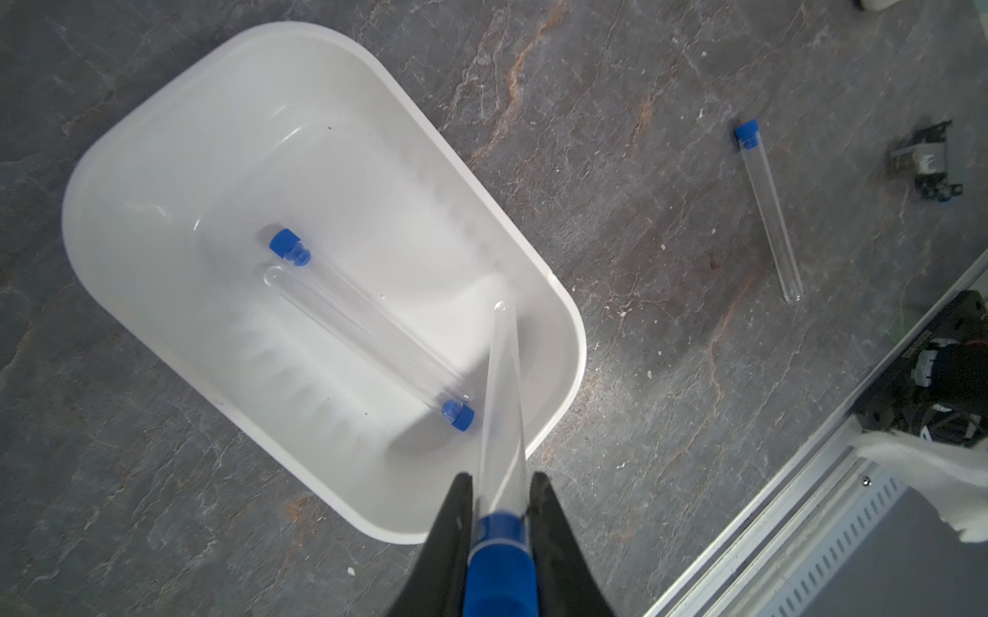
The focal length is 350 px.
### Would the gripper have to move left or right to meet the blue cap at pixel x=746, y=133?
right

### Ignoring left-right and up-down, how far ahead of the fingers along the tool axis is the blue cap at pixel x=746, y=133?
25.8 centimetres

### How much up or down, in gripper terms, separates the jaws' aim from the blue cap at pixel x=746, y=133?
7.4 centimetres up

